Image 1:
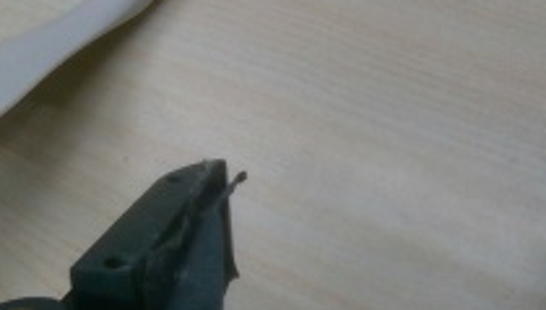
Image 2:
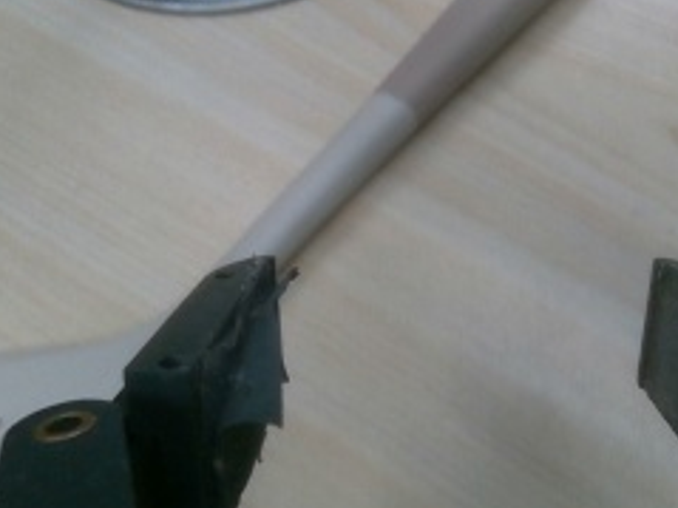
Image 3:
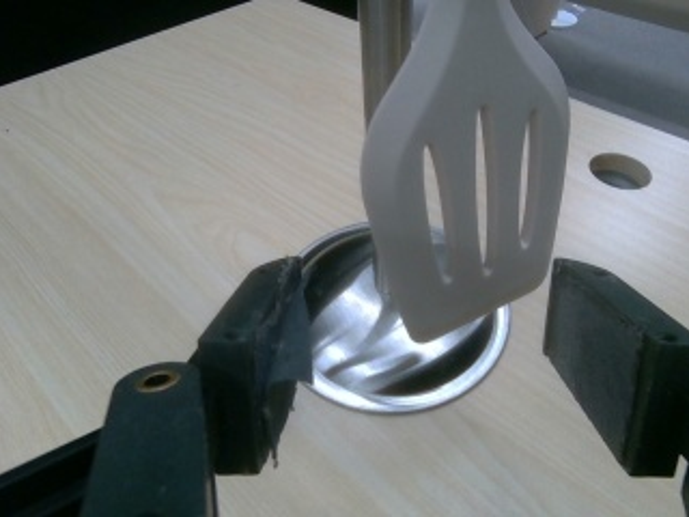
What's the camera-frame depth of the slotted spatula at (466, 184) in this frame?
about 12.9 centimetres
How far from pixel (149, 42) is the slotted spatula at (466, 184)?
about 56.7 centimetres
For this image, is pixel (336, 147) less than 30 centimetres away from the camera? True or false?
false
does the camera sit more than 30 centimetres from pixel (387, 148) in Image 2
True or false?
false
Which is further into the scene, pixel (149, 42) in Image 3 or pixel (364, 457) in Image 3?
pixel (149, 42) in Image 3
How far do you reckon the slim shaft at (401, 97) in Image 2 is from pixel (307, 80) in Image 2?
about 3.0 centimetres
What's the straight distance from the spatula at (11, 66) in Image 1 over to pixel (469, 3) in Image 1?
about 13.0 centimetres
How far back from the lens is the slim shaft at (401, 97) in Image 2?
about 17.1 centimetres
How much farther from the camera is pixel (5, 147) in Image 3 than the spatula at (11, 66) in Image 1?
26.4 centimetres
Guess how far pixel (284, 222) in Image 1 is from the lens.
about 13.6 centimetres
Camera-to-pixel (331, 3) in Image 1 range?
about 15.7 centimetres
